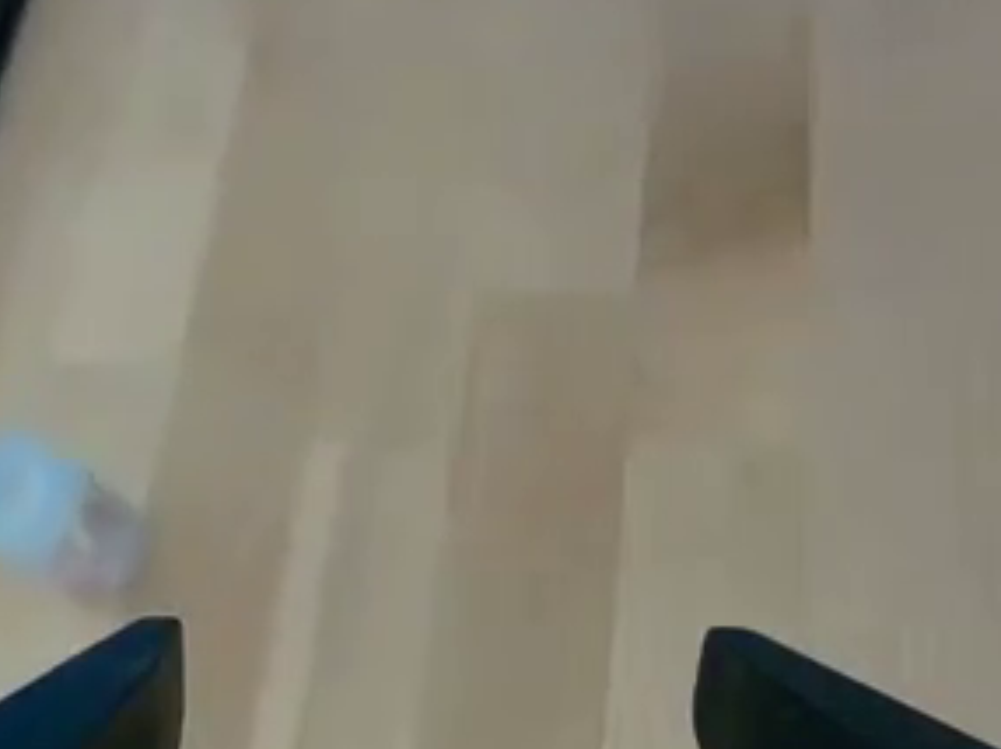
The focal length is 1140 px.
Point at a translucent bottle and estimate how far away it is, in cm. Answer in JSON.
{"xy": [33, 509], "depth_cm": 29.4}
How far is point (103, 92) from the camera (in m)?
0.42
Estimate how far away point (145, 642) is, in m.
0.10
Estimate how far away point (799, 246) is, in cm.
33.1
